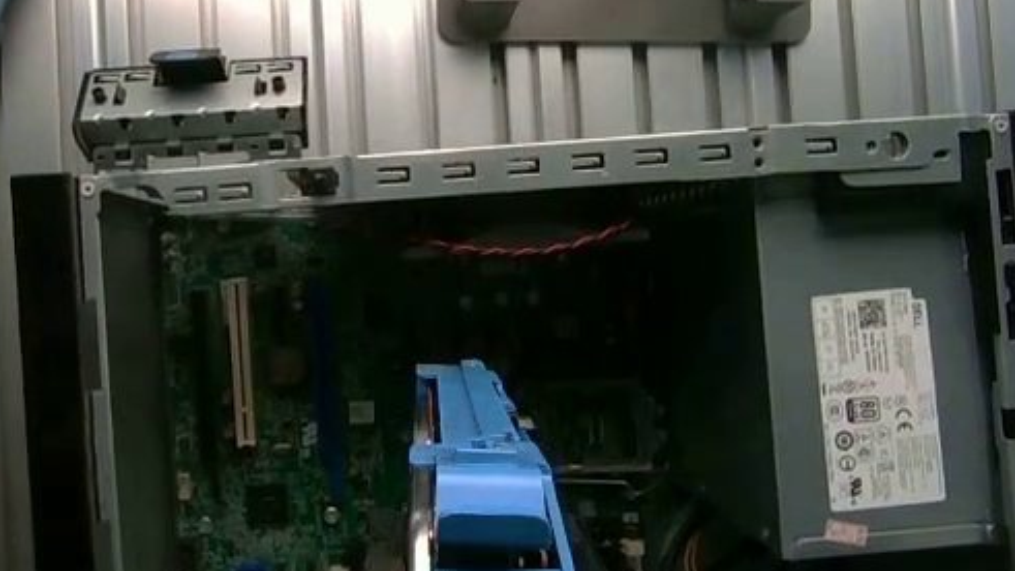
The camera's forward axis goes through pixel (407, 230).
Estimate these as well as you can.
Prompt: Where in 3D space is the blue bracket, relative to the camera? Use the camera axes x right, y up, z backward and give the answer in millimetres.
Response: (11, -41, -118)

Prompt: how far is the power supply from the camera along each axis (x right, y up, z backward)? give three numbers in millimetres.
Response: (168, -56, -293)

